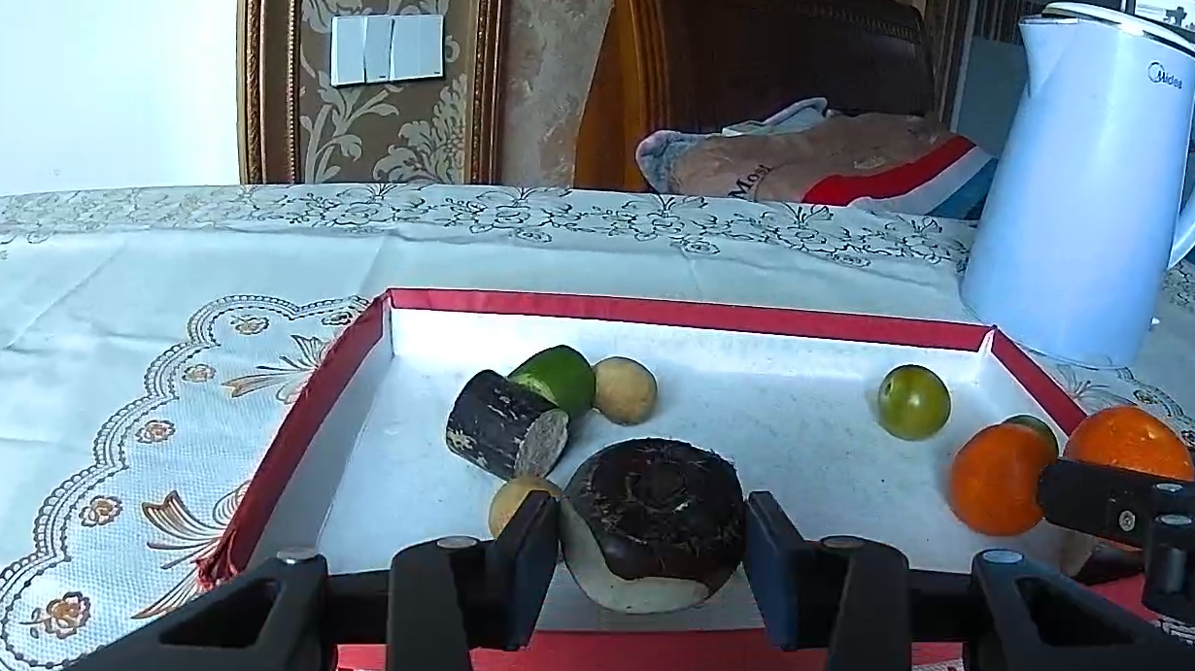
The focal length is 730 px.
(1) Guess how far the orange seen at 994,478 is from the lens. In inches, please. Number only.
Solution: 9.5
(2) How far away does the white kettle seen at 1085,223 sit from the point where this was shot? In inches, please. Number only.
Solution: 15.9
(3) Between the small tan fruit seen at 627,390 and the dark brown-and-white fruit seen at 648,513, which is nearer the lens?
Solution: dark brown-and-white fruit
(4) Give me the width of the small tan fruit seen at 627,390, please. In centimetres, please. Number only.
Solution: 2.5
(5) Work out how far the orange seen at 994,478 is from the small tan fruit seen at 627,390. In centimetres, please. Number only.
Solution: 14.8
